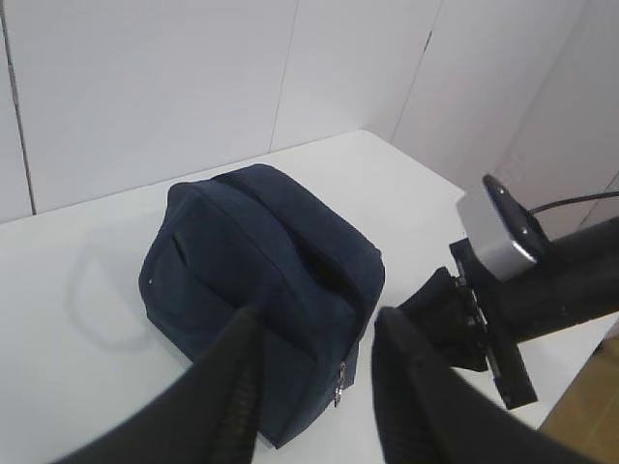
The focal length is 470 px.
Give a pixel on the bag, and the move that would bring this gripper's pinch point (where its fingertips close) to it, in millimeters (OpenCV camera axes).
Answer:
(261, 252), offset (-42, -6, 267)

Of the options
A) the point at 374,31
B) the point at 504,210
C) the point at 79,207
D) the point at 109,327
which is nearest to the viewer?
the point at 504,210

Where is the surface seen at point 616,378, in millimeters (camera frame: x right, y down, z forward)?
(953, 504, 1489)

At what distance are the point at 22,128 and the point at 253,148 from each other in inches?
13.64

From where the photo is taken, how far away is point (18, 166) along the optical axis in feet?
1.808

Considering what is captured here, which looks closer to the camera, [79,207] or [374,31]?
[79,207]

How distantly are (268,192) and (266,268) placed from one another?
0.322 ft

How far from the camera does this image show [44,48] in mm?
491

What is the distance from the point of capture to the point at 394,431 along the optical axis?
0.096m

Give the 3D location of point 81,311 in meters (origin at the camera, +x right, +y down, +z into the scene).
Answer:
(-0.244, 0.102, 0.514)

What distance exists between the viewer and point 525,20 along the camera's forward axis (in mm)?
1112

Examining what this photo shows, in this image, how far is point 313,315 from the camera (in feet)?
1.242

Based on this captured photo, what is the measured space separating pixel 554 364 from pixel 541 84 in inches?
41.00

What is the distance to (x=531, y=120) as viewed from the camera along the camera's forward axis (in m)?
1.449

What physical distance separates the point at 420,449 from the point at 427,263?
2.172 feet

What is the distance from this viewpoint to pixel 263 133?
2.578ft

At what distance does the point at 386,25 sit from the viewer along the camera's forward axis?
819 mm

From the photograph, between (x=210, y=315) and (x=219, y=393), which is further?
(x=210, y=315)
